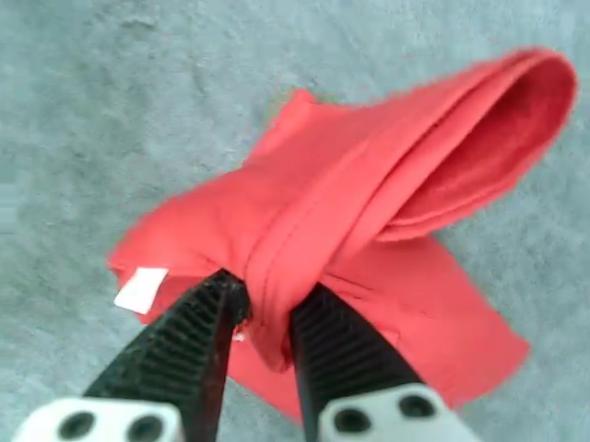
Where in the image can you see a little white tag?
(140, 288)

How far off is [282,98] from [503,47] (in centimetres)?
11.2

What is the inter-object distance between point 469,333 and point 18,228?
25.3cm

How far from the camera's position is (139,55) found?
0.20 meters

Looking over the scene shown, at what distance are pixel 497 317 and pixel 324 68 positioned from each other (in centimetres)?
17.0

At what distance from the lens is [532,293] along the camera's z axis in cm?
24.2

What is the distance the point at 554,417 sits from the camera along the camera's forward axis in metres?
0.27

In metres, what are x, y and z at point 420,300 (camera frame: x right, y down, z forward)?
(0.071, 0.046, 0.228)

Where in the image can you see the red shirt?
[368, 211]

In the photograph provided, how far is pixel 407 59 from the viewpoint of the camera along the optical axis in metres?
0.21

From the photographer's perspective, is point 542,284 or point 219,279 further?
point 542,284

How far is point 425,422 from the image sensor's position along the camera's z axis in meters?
0.07

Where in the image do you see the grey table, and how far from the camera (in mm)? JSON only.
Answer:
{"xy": [110, 83], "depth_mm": 208}

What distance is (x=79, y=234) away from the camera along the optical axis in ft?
0.74

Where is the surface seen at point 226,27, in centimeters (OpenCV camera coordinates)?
(-3.1, -9.2, 20.4)

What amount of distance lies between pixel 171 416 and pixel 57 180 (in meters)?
0.18

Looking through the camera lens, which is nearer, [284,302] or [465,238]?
[284,302]

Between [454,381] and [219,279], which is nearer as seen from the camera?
[219,279]

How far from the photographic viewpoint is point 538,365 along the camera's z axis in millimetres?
256

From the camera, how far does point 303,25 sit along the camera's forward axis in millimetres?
204
